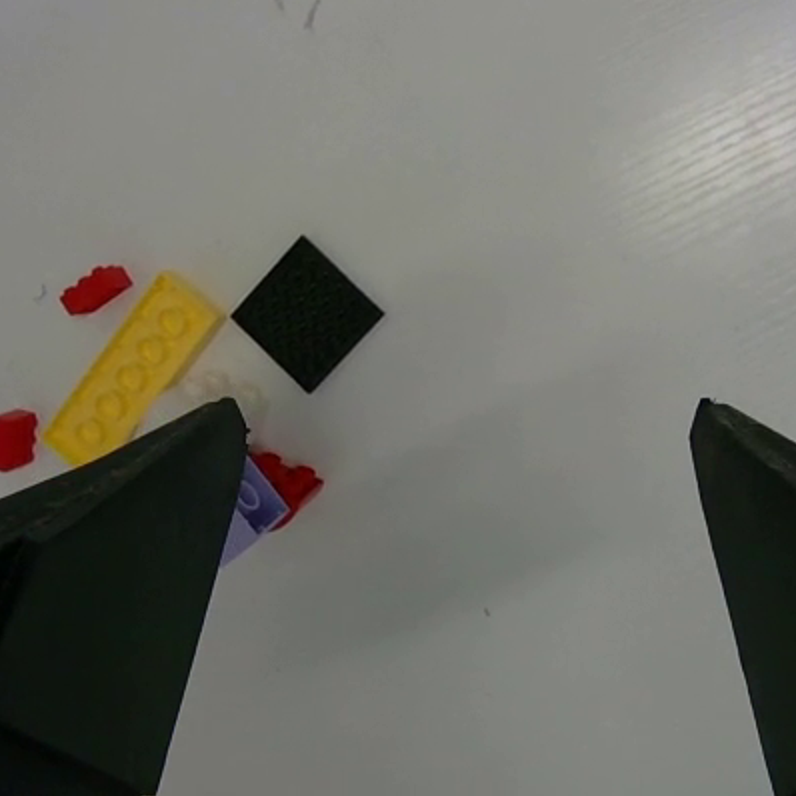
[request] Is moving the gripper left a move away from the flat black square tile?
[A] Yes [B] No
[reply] [B]
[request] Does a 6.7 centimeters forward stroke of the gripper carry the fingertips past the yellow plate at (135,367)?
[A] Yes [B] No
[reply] [B]
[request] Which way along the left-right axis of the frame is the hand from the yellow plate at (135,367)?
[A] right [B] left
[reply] [A]
